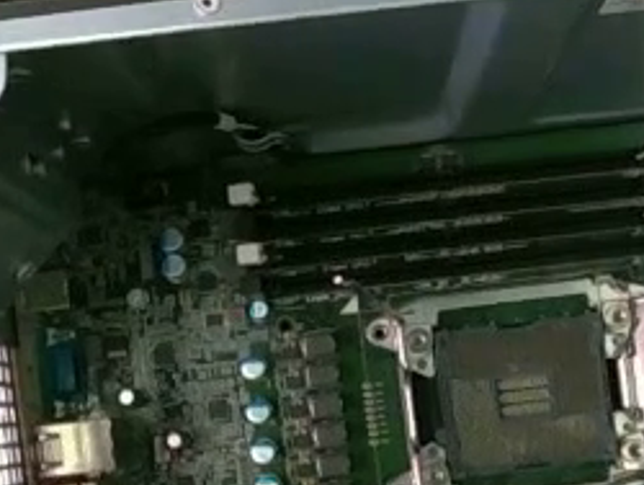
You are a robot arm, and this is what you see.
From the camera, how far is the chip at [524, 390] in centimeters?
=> approx. 35.3 cm
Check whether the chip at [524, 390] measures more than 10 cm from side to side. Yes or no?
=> no
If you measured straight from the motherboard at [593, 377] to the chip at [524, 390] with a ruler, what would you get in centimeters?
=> approx. 2.4 cm
